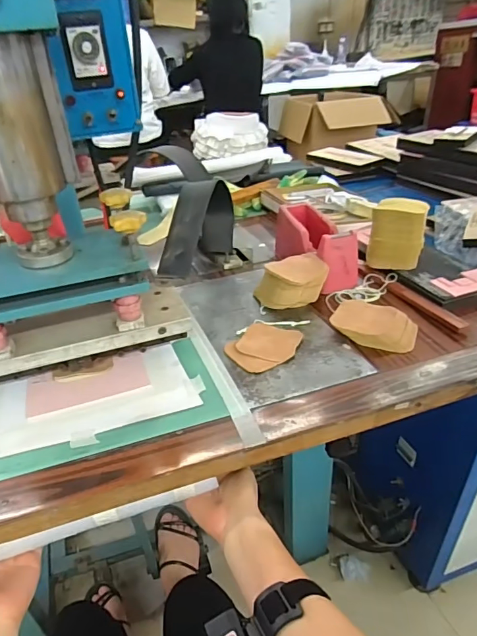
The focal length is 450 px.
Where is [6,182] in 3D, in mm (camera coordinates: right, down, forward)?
(-233, -135, 459)

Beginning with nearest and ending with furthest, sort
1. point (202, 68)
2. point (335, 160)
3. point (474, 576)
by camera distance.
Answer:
point (474, 576) → point (335, 160) → point (202, 68)

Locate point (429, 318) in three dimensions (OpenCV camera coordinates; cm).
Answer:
(27.4, 0.4, 66.7)

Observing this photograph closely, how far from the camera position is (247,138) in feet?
7.930

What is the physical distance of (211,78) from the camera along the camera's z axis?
2375mm

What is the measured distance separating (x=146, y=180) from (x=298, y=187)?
377mm

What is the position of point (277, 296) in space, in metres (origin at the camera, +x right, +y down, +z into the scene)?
(0.059, -0.030, 0.698)

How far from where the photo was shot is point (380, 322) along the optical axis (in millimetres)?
626

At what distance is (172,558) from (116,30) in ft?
3.308

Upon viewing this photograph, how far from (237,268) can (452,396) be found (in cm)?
44.4

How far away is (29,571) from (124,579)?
2.522 ft

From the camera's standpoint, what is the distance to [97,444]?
0.481 m

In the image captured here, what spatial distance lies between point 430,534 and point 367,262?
2.036 feet

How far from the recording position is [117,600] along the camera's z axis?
978 mm

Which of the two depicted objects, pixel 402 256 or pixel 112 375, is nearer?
pixel 112 375

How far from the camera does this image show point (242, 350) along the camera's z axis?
61.7cm

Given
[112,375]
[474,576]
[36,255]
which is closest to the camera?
[36,255]

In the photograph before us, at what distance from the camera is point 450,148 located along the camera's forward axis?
1059 mm

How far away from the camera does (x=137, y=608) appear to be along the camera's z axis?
1006 millimetres

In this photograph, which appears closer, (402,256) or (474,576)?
(402,256)

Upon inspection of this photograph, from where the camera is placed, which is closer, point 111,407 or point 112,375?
point 111,407

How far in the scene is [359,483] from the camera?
109.1 cm

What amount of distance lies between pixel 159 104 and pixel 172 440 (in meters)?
2.262
